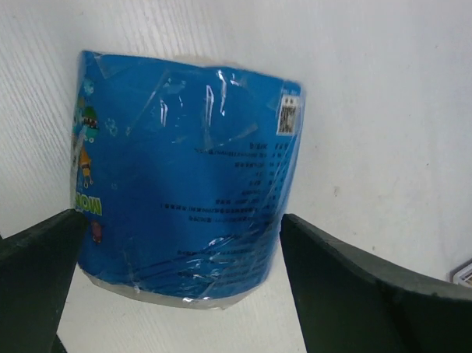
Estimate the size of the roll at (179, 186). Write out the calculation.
True span ≈ 9.7 cm
Edges: (166, 305), (194, 65)
Apparent span = √((194 - 166)² + (305 - 65)²) = 242 px
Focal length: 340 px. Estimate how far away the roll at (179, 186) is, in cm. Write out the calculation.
Distance = focal length × true span / apparent span = 340 × 9.7 / 242 = 13.6 cm
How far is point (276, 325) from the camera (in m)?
0.297
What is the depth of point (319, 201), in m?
0.270
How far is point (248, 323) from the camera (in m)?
0.290
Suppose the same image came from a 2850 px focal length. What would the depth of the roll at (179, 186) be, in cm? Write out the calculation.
Distance = focal length × true span / apparent span = 2850 × 9.7 / 242 = 114.2 cm
